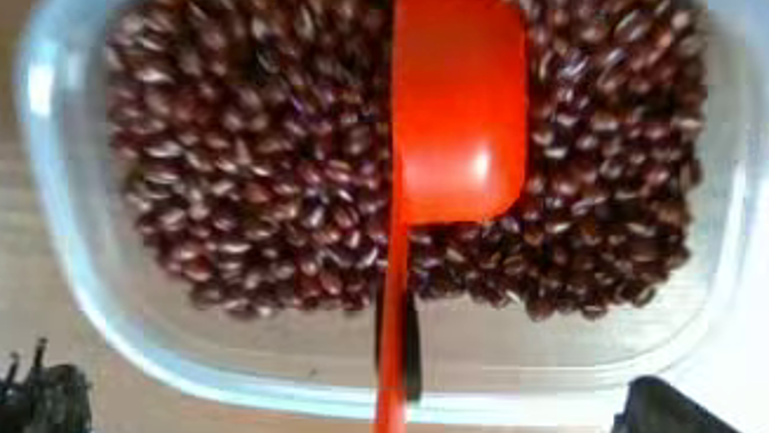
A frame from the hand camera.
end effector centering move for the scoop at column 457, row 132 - right by 2.0 centimeters and up by 0.2 centimeters
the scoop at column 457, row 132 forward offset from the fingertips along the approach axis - 7.7 centimeters
